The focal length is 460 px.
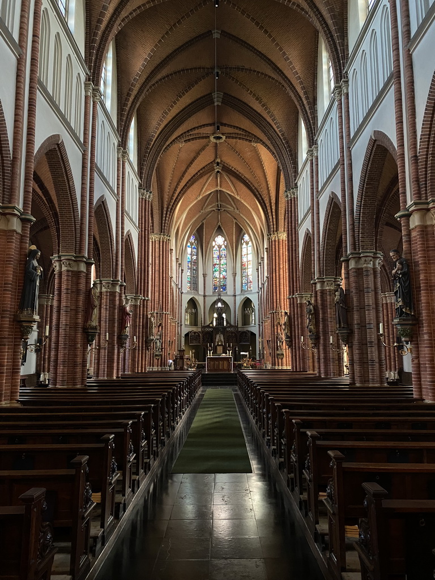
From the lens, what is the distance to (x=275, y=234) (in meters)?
36.8

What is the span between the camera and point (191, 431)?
40.4 ft

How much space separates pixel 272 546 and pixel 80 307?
12.3 metres

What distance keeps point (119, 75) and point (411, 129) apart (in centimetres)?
1573

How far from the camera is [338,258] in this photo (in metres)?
26.7

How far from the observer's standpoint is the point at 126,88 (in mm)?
21922

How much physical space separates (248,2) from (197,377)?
61.5 feet

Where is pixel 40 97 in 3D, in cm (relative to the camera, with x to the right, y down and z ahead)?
(-472, -513, 1235)

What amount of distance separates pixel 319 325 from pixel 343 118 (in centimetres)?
889

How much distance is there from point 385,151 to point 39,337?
21457mm

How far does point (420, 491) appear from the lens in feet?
13.5

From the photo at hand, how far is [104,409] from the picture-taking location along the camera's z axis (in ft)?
26.3

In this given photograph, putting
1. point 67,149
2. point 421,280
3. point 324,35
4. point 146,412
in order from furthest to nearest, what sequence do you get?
point 324,35
point 67,149
point 421,280
point 146,412

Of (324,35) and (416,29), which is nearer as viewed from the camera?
(416,29)

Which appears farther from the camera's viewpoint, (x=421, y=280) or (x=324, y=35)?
(x=324, y=35)

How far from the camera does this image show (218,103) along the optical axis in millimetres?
28547

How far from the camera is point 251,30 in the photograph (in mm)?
21969

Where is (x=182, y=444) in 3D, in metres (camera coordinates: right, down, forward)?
(-0.80, 3.50, 10.48)

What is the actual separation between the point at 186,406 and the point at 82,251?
22.1ft

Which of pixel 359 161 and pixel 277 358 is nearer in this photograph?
pixel 359 161

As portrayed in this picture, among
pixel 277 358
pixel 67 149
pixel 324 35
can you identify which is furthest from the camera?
pixel 277 358

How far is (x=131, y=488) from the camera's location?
6406 millimetres

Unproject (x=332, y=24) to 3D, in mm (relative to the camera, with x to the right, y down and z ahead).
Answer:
(4204, -9726, 16984)
